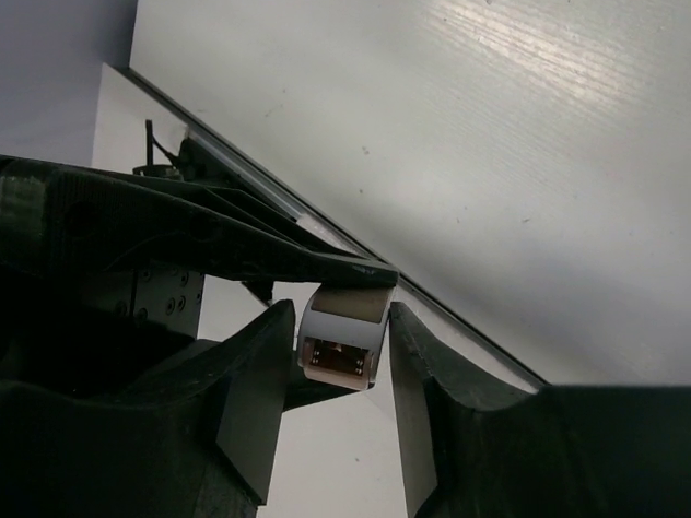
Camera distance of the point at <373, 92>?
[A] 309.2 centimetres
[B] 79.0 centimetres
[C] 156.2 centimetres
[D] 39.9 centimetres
[D]
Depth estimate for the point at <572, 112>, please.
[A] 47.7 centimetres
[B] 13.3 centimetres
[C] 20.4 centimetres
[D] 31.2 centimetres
[D]
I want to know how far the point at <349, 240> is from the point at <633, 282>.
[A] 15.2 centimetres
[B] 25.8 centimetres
[B]
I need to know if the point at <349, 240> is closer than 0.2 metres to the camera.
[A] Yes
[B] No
[B]
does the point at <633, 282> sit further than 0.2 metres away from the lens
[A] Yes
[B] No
[A]
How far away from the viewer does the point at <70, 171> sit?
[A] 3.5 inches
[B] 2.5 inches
[A]
